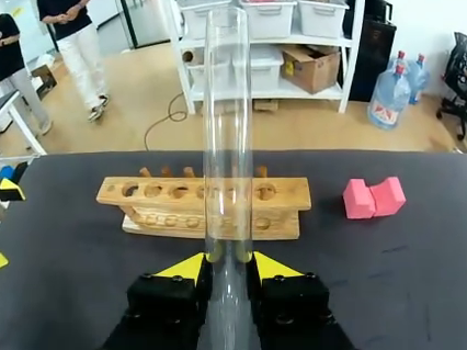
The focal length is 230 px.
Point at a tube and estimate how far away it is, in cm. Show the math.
Pixel: (226, 52)
Edge pixels: (205, 196), (251, 196)
Apparent size = 251 - 205 = 46 px
Real size ≈ 2.0 cm
Distance from the camera = focal length * real size / apparent size = 230 * 2.0 / 46 = 10.0 cm
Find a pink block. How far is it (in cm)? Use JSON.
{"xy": [357, 198], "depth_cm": 26.9}
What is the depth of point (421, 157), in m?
0.344
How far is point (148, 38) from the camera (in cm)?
294.6
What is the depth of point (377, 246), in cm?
25.9
